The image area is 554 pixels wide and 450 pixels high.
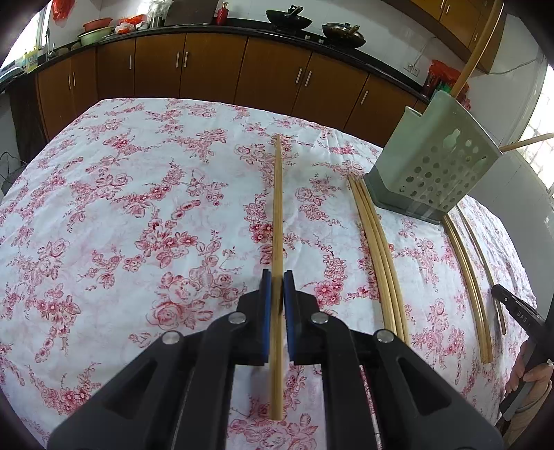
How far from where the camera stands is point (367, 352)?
0.203 ft

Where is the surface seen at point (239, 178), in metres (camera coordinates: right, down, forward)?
(-0.032, -0.042, 0.183)

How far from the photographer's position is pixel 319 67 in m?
0.99

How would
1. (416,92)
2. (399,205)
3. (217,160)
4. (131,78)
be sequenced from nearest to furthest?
(217,160) < (399,205) < (131,78) < (416,92)

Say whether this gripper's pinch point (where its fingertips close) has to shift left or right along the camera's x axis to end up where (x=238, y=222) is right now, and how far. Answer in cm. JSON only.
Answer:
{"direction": "left", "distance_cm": 2.7}

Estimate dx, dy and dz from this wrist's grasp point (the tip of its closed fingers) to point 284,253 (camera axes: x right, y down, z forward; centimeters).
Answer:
(0.7, -1.5, 1.7)

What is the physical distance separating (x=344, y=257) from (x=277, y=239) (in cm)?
5.5

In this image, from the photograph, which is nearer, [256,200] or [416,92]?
[256,200]

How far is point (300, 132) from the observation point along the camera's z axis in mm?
274

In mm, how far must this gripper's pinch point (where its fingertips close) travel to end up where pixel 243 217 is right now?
55

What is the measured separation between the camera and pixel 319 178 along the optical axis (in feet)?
0.71

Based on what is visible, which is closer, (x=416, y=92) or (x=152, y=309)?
(x=152, y=309)

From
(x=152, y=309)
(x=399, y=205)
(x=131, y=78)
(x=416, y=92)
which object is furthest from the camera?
(x=416, y=92)

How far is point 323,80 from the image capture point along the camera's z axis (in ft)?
3.46

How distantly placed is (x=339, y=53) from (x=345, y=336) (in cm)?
138.9

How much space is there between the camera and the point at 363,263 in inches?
6.30

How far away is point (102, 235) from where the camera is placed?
114mm

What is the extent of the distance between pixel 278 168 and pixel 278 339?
155 mm

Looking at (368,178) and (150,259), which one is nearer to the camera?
(150,259)

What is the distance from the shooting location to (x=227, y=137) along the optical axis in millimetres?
221

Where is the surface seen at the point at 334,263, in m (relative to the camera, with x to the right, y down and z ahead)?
(0.044, 0.028, 0.153)

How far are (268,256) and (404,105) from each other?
1568mm

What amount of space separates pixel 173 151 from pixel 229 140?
0.206 ft

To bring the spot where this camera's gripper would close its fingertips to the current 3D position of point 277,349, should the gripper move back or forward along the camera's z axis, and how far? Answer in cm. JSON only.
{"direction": "back", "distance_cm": 2.6}

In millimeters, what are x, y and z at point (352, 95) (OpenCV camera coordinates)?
(493, -836, 1113)

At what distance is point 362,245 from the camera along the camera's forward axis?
0.17 meters

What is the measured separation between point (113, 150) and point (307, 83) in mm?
1263
